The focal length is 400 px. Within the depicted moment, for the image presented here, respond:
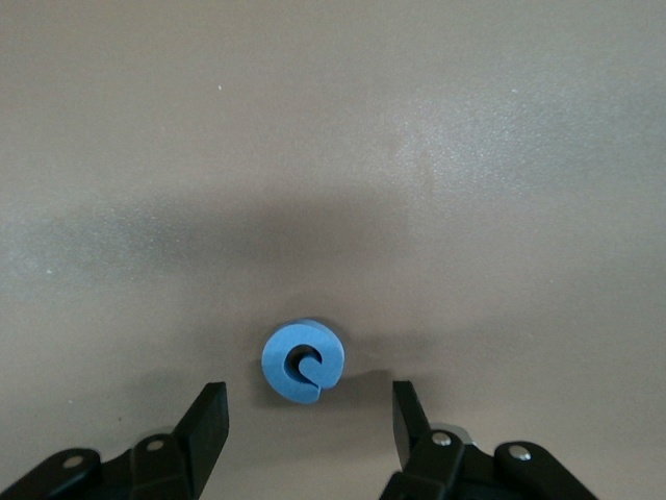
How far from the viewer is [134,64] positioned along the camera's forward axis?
0.502 feet

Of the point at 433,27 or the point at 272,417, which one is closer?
the point at 433,27

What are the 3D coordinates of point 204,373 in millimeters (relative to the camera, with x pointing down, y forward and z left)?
(51, 168, 55)

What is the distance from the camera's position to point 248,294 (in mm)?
163

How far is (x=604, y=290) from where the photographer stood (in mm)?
157

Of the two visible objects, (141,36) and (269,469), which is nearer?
(141,36)

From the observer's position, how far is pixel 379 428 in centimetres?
16.8

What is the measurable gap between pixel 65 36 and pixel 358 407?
0.610 feet

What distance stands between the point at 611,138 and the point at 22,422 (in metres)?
0.268

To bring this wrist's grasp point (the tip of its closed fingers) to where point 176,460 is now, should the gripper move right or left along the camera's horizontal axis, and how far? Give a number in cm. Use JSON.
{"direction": "left", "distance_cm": 3.1}

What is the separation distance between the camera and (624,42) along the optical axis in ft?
0.477

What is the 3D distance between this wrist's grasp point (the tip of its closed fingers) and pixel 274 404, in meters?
0.016

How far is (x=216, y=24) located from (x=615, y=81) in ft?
0.491

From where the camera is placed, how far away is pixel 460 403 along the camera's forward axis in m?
0.165

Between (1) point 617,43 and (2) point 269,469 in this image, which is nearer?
(1) point 617,43

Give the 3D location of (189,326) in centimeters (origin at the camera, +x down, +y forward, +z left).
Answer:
(3.1, 16.6, 6.0)

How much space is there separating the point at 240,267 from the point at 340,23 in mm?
100

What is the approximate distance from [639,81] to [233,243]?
0.539ft

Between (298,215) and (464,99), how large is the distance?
0.077 metres

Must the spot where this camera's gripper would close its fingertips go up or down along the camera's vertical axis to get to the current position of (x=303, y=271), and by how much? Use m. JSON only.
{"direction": "up", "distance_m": 0.052}

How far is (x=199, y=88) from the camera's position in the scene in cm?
15.3

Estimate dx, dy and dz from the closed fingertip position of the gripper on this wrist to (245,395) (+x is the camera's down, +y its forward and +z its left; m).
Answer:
(0.001, 0.005, 0.027)

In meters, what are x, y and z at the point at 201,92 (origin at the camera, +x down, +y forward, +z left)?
(-0.061, 0.153, 0.051)

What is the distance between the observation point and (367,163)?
6.08 inches

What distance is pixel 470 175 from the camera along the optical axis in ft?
0.504
